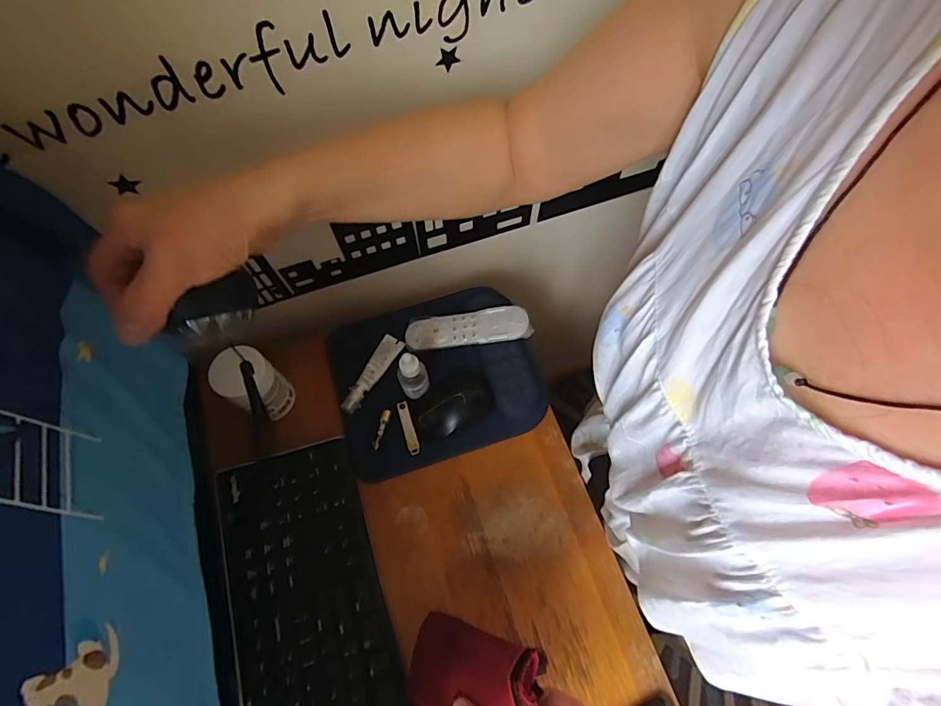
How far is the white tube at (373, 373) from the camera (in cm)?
56.4
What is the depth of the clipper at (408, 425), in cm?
53.4
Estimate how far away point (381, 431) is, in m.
0.532
